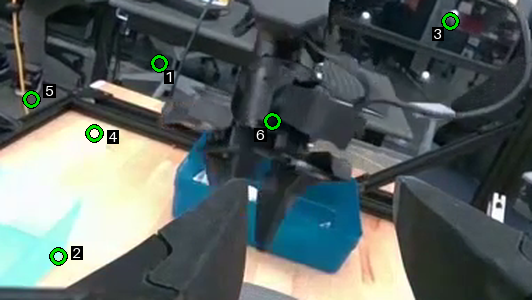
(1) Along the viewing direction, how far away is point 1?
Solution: 135.7 in
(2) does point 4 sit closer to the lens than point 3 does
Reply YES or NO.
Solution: YES
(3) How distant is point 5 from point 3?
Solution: 125.7 in
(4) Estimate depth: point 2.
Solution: 18.6 in
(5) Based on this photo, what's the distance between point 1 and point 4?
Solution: 111.3 in
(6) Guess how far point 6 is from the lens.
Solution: 14.5 in
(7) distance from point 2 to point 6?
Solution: 10.9 in
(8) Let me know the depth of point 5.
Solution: 106.6 in
